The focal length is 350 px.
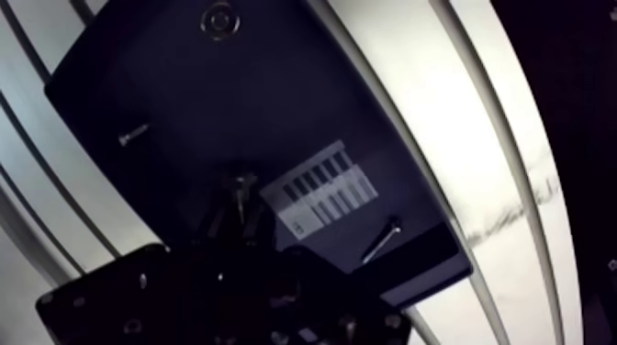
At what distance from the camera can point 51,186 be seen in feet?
0.657

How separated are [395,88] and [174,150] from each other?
0.377 feet

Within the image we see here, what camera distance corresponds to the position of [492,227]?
0.610 feet

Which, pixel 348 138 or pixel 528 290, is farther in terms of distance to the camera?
pixel 528 290

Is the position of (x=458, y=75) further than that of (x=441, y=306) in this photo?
No

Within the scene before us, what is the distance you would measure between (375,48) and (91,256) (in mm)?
235

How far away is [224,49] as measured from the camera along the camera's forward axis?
0.497 ft

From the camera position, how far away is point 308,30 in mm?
146

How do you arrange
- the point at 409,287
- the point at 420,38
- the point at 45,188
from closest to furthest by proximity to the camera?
the point at 420,38 → the point at 409,287 → the point at 45,188

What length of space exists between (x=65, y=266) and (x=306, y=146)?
0.736 ft

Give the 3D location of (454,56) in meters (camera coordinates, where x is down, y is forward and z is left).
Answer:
(-0.060, 0.149, -0.071)

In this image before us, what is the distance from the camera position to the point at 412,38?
148mm

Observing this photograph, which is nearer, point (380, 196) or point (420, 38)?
point (420, 38)

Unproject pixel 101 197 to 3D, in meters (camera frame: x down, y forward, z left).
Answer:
(0.010, 0.199, 0.131)

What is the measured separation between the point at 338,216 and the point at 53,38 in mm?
198

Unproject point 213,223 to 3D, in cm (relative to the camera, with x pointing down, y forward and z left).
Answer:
(1.8, 15.1, 4.0)

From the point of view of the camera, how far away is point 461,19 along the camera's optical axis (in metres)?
0.142

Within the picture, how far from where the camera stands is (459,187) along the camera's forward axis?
17.7 cm

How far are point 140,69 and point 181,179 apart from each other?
0.063 meters

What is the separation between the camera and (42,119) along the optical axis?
179 millimetres

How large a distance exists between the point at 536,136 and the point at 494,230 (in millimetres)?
62

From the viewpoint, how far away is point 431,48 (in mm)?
149

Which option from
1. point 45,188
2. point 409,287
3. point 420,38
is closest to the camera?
point 420,38
